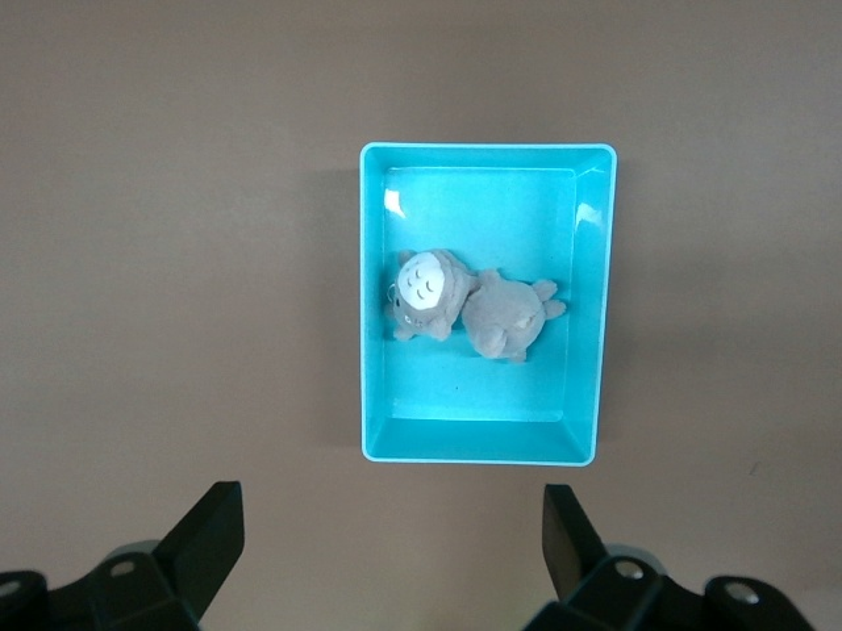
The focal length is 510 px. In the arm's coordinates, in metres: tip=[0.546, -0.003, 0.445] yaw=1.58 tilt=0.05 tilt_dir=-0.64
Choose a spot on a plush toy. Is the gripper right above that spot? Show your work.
Plush toy: pixel (467, 308)
Spot straight below the gripper: (427, 333)
Error right in the image ≈ 0.044 m
Error up in the image ≈ 0.024 m
Image right, in the arm's axes = (cos(yaw), sin(yaw)) = (cos(1.58), sin(1.58)) = (-0.009, 1.000)
Image up, in the arm's axes = (-sin(yaw), cos(yaw)) = (-1.000, -0.009)
Move = error right × image right + error up × image up = 0.044 × (-0.009, 1.000) + 0.024 × (-1.000, -0.009) = (-0.024, 0.044) m
Goal = tip + move = (0.546, -0.003) + (-0.024, 0.044) = (0.522, 0.041) m
Length of the move = √((-0.024)² + 0.044²) = 0.050 m
Lined up (within 0.02 m)? 0.050 ≥ 0.02, so no
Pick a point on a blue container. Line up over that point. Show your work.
Blue container: pixel (601, 291)
Spot straight below the gripper: (427, 333)
Error right in the image ≈ 0.174 m
Error up in the image ≈ 0.042 m
Image right, in the arm's axes = (cos(yaw), sin(yaw)) = (cos(1.58), sin(1.58)) = (-0.009, 1.000)
Image up, in the arm's axes = (-sin(yaw), cos(yaw)) = (-1.000, -0.009)
Move = error right × image right + error up × image up = 0.174 × (-0.009, 1.000) + 0.042 × (-1.000, -0.009) = (-0.044, 0.174) m
Goal = tip + move = (0.546, -0.003) + (-0.044, 0.174) = (0.502, 0.171) m
Length of the move = √((-0.044)² + 0.174²) = 0.179 m
Lined up already (within 0.02 m)? 0.179 ≥ 0.02, so no
